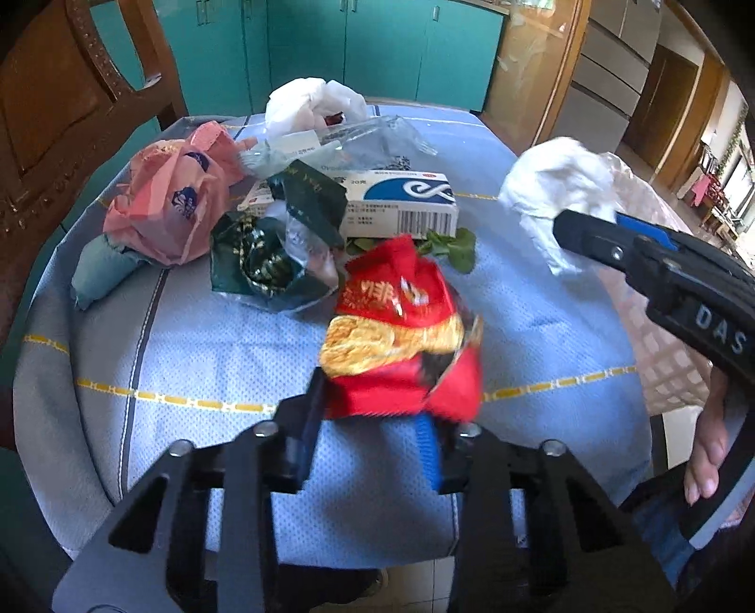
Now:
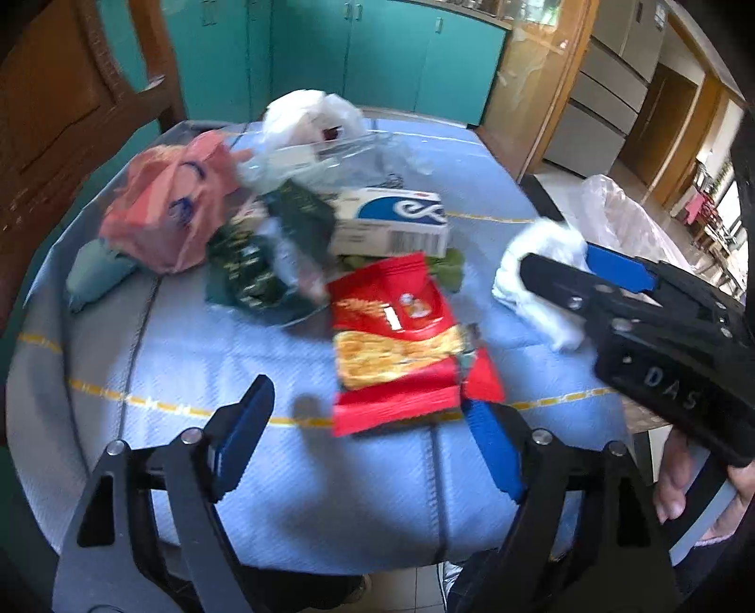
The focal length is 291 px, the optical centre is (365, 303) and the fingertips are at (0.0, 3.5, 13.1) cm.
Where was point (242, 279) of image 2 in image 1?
[251, 263]
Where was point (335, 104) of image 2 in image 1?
[336, 91]
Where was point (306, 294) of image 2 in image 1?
[318, 275]
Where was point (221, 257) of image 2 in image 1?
[228, 244]
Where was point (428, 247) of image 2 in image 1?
[438, 226]
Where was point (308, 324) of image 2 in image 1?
[319, 308]
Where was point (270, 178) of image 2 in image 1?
[275, 163]
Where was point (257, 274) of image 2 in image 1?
[265, 258]
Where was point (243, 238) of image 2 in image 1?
[250, 223]
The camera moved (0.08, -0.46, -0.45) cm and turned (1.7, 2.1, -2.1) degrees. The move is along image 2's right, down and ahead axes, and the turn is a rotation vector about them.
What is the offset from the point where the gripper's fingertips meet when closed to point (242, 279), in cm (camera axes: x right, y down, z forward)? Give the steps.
In image 1: (251, 263)
Lens distortion: too large to triangulate
Estimated depth ≈ 12.1 cm
Right of the camera ≈ -5.5 cm
Down from the camera ≈ -1.1 cm
From the fingertips = (right, down, depth) - fingertips = (-5.5, -1.1, 12.1) - (0.0, 3.5, 13.1) = (-5.5, -4.6, -1.0) cm
Between the fingers? no
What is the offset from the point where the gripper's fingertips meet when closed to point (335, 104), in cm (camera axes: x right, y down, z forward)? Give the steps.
In image 1: (336, 91)
Lens distortion: too large to triangulate
Estimated depth ≈ 21.6 cm
Right of the camera ≈ -2.7 cm
Down from the camera ≈ -18.0 cm
From the fingertips = (right, down, depth) - fingertips = (-2.7, -18.0, 21.6) - (0.0, 3.5, 13.1) = (-2.7, -21.5, 8.5) cm
Between the fingers? no
